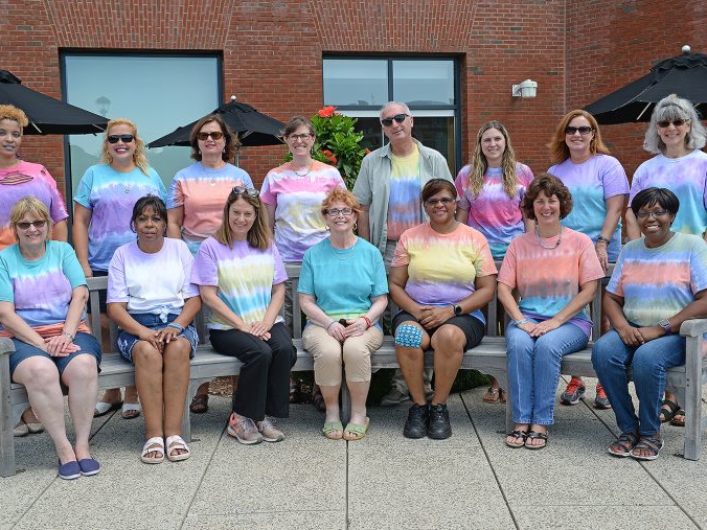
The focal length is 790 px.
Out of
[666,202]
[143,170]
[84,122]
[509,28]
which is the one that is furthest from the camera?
[509,28]

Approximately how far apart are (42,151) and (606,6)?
361 inches

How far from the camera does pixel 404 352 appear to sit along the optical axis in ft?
15.5

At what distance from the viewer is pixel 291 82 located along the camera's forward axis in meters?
12.1

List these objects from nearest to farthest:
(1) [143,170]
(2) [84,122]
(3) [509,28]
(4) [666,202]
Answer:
(4) [666,202] → (1) [143,170] → (2) [84,122] → (3) [509,28]

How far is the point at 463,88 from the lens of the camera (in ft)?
41.9

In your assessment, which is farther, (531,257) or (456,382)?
(456,382)

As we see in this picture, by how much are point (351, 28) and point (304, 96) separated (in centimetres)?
128

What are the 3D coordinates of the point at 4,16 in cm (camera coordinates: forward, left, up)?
(1128, 501, 358)

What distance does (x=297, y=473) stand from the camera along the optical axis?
4136mm

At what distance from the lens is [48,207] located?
503 cm

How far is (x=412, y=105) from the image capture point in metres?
12.9

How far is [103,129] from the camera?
7.47m

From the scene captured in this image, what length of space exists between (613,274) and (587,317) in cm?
40

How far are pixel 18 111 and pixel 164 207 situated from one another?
121 cm

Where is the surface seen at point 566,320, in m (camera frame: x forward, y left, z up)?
(4.72, -1.28, -0.33)

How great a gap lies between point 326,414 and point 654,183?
2515mm

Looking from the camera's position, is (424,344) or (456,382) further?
(456,382)

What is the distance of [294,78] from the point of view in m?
12.1

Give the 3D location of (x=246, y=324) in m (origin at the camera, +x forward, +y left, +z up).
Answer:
(4.78, 0.65, -0.36)

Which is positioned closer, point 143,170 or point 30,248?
point 30,248

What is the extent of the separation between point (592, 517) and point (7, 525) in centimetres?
261

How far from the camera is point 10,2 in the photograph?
11276mm
